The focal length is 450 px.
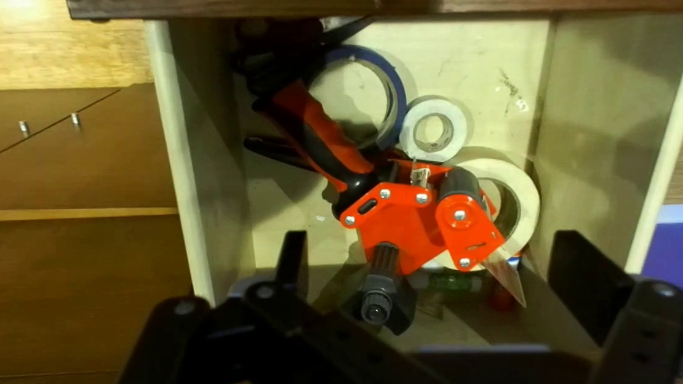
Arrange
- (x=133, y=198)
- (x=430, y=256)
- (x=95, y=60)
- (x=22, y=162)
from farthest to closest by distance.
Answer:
(x=95, y=60) > (x=22, y=162) > (x=133, y=198) > (x=430, y=256)

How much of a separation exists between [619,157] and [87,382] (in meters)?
0.378

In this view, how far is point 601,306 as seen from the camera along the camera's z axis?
0.128 meters

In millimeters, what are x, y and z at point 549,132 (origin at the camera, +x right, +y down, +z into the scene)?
(186, -53, 404)

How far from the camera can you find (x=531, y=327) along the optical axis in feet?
1.466

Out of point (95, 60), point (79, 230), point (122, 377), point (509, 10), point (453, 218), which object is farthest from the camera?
point (95, 60)

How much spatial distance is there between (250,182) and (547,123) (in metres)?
0.279

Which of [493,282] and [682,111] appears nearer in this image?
[682,111]

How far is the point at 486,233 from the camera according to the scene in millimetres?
345

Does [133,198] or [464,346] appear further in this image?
[133,198]

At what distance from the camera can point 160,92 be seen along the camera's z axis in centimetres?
24.2

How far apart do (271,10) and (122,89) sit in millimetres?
1048

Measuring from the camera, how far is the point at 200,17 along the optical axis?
8.14 inches

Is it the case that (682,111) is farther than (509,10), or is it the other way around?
(682,111)

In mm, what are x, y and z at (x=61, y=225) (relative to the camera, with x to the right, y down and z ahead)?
(-294, 35, 476)

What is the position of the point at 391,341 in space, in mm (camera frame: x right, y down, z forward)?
(50, 152, 456)

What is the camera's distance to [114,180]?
563mm

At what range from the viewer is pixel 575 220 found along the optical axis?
0.366m

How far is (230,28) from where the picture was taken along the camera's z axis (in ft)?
1.233

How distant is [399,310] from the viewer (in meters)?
0.403

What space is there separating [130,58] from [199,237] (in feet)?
3.476

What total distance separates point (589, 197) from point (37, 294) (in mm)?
444

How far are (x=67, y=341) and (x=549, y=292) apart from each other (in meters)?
0.393
